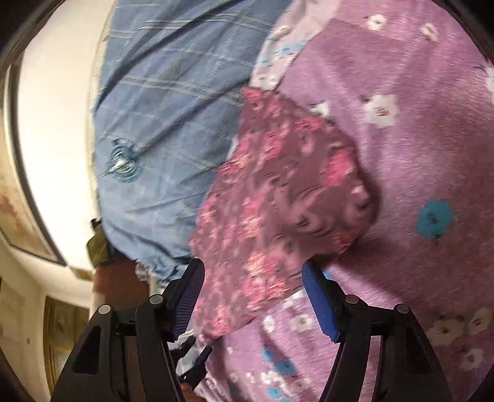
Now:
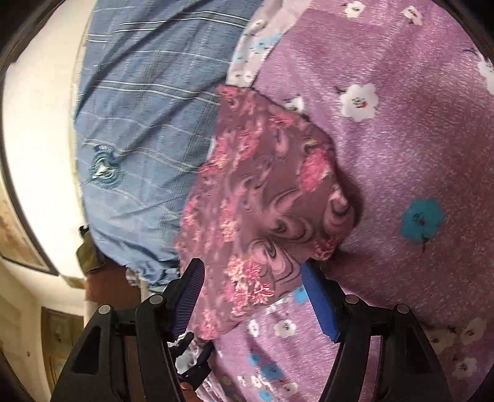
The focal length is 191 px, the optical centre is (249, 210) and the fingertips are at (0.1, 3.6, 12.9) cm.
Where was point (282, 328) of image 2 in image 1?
[299, 322]
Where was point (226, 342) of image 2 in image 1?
[237, 337]
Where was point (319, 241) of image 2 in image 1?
[338, 235]
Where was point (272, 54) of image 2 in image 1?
[297, 60]
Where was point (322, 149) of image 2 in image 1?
[346, 150]
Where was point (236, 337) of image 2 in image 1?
[249, 333]
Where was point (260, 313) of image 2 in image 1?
[276, 308]
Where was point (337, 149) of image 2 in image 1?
[360, 152]
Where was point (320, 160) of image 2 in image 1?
[345, 159]
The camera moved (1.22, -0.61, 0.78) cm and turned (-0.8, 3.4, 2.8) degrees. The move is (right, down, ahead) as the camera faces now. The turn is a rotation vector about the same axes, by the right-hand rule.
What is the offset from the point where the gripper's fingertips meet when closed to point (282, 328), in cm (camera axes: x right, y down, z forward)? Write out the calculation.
Match in image 1: (299, 322)
Lens distortion: too large to triangulate
Depth ≈ 13.4 cm
Right of the camera ≈ 2.7 cm
Down from the camera ≈ 9.7 cm
Offset = (right, down, depth) - fingertips = (2.7, 9.7, 13.4) - (0.1, 3.6, 12.9) = (2.6, 6.1, 0.5) cm
Between the fingers? no
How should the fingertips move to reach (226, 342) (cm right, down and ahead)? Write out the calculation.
Match in image 1: (237, 337)
Lens distortion: too large to triangulate
Depth ≈ 23.4 cm
Right of the camera ≈ -3.5 cm
Down from the camera ≈ 19.5 cm
Offset = (right, down, depth) - fingertips = (-3.5, 19.5, 23.4) - (0.1, 3.6, 12.9) = (-3.6, 15.9, 10.5) cm
Between the fingers? no
